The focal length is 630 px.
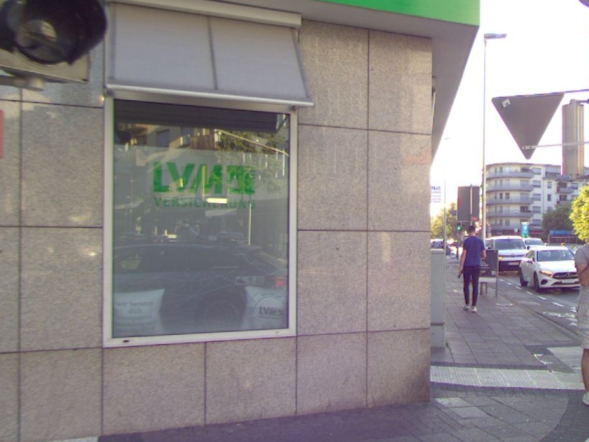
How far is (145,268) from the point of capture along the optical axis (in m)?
5.14

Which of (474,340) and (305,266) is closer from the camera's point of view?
(305,266)

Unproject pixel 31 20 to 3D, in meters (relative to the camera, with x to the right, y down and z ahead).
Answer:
(-1.11, -0.83, 2.97)

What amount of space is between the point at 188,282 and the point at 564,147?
4.47 metres

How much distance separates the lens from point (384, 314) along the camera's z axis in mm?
5573

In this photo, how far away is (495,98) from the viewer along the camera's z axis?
7088 mm

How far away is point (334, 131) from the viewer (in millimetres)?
5492

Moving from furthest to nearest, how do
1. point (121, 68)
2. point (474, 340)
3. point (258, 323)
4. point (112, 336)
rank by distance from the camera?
point (474, 340), point (258, 323), point (112, 336), point (121, 68)

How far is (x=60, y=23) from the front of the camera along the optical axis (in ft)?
9.81

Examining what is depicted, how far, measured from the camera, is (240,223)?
211 inches

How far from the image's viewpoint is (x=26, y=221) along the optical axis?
4.93 metres

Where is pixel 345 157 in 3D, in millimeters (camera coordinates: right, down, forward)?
(451, -535, 5516)

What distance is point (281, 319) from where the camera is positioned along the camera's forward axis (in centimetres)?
541

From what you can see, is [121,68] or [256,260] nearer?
[121,68]

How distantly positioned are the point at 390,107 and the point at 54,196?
279 cm

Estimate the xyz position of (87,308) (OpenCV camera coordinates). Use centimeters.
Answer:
(-151, 63, 502)

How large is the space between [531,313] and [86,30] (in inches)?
444

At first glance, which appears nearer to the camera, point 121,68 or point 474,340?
point 121,68

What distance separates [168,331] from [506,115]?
4.35 m

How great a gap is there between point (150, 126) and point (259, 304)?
20.2 ft

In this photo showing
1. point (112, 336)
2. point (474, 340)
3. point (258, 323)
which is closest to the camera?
point (112, 336)

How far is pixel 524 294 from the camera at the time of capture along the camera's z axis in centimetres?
1749

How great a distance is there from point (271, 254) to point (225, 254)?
38 centimetres
